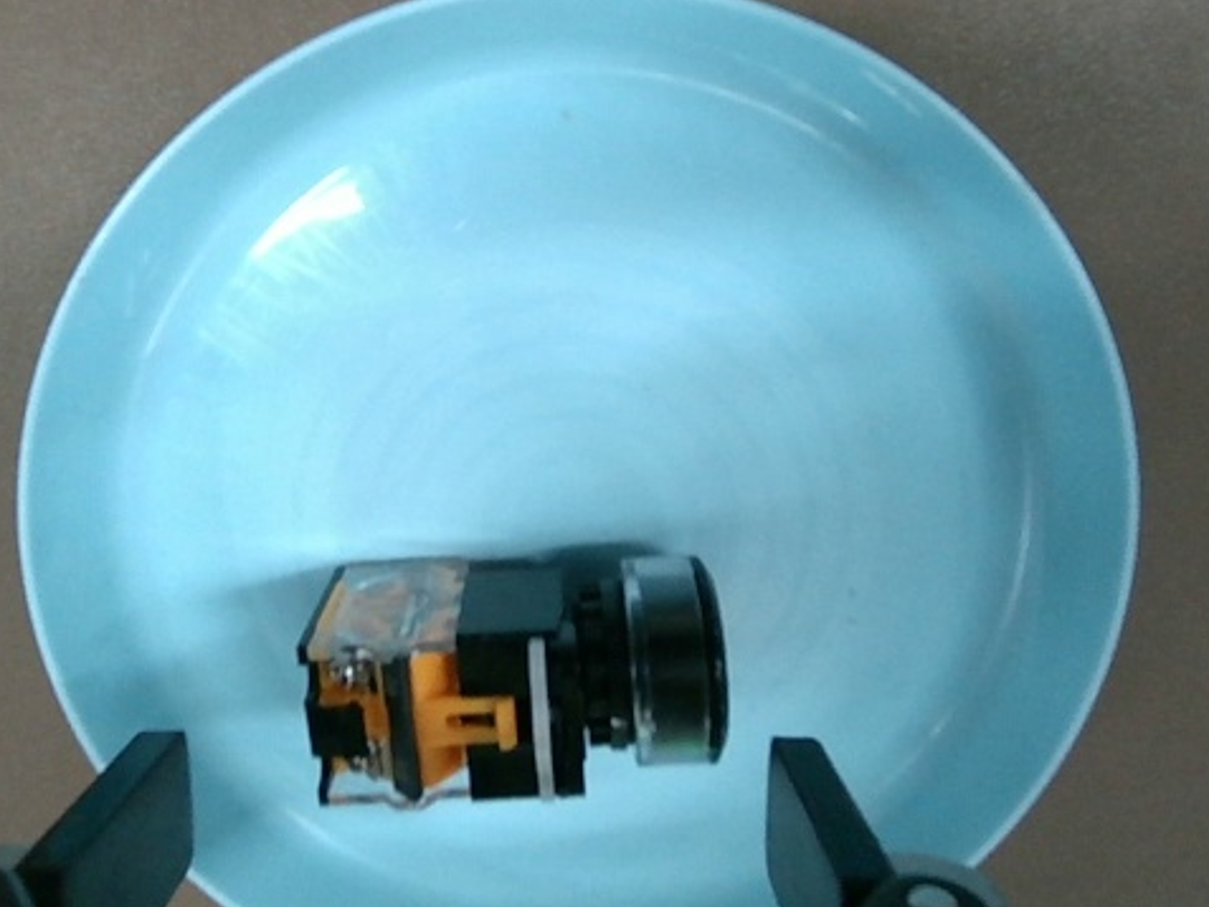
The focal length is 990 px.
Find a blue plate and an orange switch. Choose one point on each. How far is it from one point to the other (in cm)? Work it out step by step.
Blue plate: pixel (736, 257), depth ≈ 16.4 cm
Orange switch: pixel (513, 677), depth ≈ 15.0 cm
Difference in the image plane ≈ 7.6 cm
Depth difference = 16.4 - 15.0 = 1.4 cm
Distance = sqrt(difference in the image plane^2 + depth difference^2) = sqrt(7.6^2 + 1.4^2) = 7.7 cm
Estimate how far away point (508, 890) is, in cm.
19.6
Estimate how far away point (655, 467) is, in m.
0.175
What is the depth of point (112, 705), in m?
0.176
